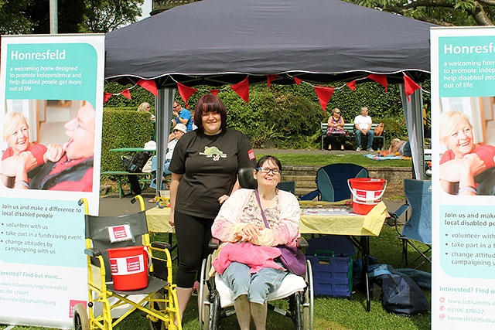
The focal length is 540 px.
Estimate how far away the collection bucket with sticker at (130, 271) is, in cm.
349.8
